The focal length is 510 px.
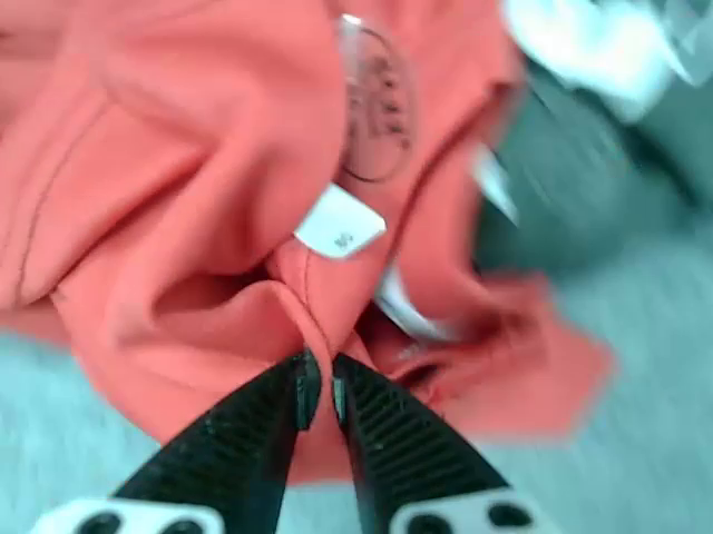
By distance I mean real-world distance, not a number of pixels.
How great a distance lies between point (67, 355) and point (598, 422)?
0.725 feet

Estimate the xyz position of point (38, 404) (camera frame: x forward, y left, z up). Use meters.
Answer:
(0.210, 0.127, -0.059)

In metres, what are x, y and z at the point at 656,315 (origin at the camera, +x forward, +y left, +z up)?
(0.205, -0.126, -0.022)

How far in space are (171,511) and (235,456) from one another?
0.055 feet

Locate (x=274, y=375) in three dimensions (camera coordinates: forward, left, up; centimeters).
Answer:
(11.9, 1.6, -2.7)

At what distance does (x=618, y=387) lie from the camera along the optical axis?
211 millimetres

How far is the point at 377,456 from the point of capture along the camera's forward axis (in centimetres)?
9.0

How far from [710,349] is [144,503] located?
224mm

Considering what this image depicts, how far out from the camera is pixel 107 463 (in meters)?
0.22

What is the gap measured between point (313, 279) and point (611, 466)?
0.17 metres

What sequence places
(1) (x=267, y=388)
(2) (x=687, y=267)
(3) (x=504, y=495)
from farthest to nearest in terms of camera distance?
(2) (x=687, y=267) > (1) (x=267, y=388) > (3) (x=504, y=495)

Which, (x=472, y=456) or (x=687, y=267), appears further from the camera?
(x=687, y=267)

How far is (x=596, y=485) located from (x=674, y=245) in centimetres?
10.7

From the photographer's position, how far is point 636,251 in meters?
0.20

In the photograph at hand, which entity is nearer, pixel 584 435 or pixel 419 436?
pixel 419 436

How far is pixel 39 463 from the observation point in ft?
0.71

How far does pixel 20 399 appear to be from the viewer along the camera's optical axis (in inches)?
8.26

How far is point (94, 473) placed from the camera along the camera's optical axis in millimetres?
216

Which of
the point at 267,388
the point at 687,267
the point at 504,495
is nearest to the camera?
the point at 504,495

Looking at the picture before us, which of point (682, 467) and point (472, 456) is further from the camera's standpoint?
point (682, 467)

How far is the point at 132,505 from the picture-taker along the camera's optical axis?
0.241 ft

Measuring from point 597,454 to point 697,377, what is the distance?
0.171ft

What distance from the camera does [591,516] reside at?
223mm
